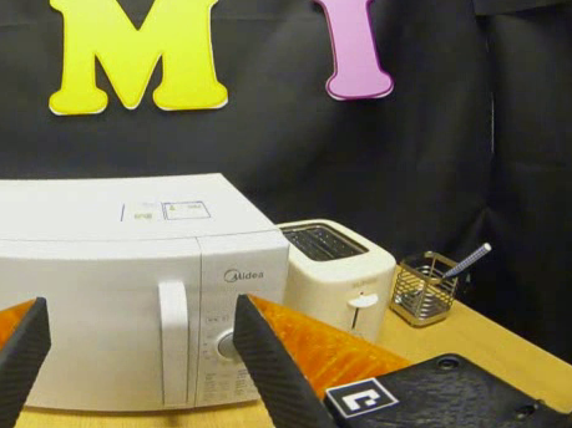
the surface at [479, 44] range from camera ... 33.4 inches.
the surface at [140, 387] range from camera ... 12.8 inches.
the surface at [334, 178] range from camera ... 32.1 inches.
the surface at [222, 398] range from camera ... 14.3 inches.
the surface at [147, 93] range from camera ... 25.6 inches.
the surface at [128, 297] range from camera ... 11.1 inches.
